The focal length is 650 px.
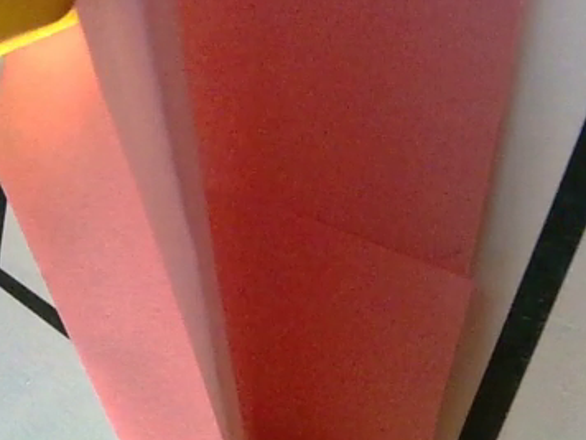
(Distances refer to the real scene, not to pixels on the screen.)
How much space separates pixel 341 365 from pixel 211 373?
0.074ft

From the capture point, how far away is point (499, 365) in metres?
0.07

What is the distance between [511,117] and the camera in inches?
2.84

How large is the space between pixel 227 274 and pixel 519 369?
41 millimetres

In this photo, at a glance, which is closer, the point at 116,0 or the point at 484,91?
the point at 484,91

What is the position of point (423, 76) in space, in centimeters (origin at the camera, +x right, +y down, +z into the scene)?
(1.5, -1.6, 7.6)

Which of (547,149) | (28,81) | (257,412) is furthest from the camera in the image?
(28,81)

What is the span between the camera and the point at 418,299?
0.08m

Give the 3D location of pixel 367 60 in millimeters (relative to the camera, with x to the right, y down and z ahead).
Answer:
(9, -19, 79)

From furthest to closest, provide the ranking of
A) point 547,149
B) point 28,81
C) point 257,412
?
1. point 28,81
2. point 257,412
3. point 547,149

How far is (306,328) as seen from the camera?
3.45 inches

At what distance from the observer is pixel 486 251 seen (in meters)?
0.07

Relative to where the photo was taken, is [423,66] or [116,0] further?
[116,0]

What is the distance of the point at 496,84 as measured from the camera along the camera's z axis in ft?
0.24

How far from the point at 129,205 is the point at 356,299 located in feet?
0.14

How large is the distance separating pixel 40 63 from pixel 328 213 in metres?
0.06

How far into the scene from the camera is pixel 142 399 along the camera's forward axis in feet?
0.35

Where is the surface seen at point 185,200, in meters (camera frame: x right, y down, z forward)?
(-0.016, -0.003, 0.097)

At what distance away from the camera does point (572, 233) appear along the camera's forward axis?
70mm

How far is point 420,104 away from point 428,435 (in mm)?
40

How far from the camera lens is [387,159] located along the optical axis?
0.260 feet
